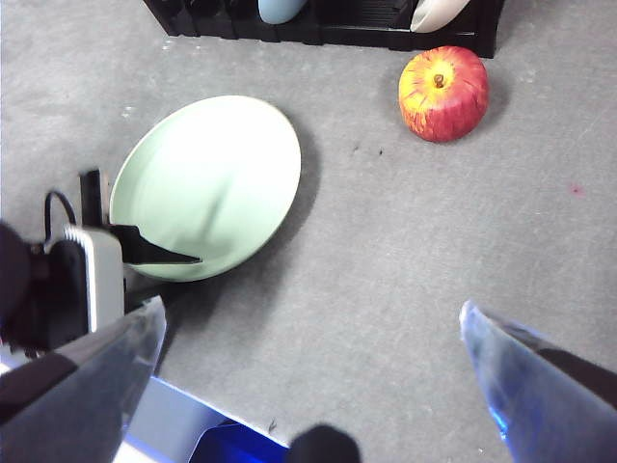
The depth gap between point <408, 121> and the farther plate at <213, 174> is 3 in.
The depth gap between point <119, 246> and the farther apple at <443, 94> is 2 in.
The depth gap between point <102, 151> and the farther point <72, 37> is 5 in.
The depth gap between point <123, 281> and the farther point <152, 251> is 2 in.
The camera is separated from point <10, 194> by 21 in.
